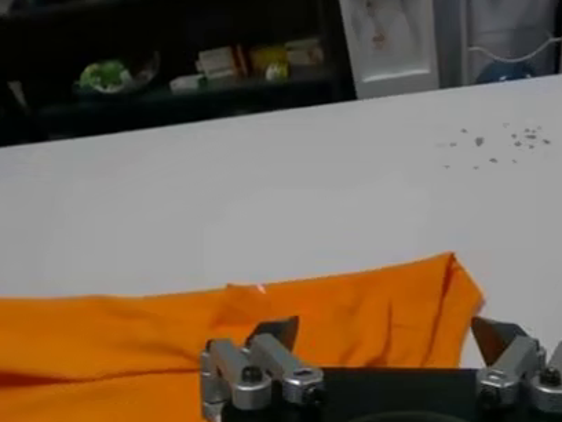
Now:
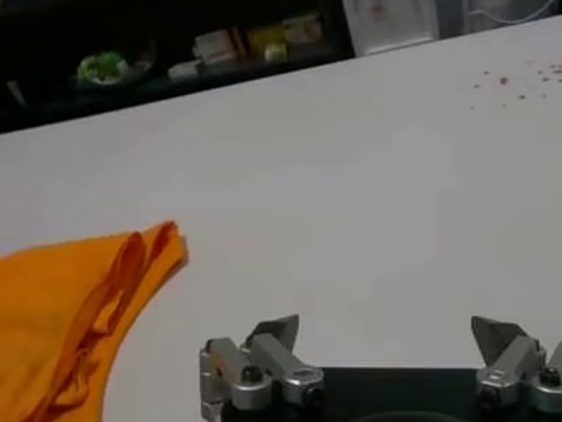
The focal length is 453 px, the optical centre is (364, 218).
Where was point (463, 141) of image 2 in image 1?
[433, 201]
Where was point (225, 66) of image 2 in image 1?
[226, 83]
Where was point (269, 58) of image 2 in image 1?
[270, 77]
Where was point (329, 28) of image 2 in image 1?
[330, 52]
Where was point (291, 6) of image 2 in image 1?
[295, 28]
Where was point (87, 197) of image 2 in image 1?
[72, 225]
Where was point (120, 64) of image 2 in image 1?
[123, 73]
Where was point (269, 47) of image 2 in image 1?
[271, 67]
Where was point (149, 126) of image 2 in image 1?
[140, 154]
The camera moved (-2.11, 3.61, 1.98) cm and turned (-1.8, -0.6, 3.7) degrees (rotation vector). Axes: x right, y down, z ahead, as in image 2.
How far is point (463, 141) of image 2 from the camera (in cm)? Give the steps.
In image 1: (433, 201)
Lens distortion: small
With the camera's turn undone = (433, 201) rotated by (1.8, 0.6, -3.7) degrees = (436, 182)
Parallax in y = 182 − 141 = 41 px
Pixels from centre = 182 − 218 = -36 px
Depth = (focal length × move down − pixels from centre × move ahead) ÷ parallax = (453 × 3.61 − (-36) × 1.98) ÷ 41 = (1635.33 − (-71.28)) ÷ 41 = 1706.61 ÷ 41 = 41.6 cm
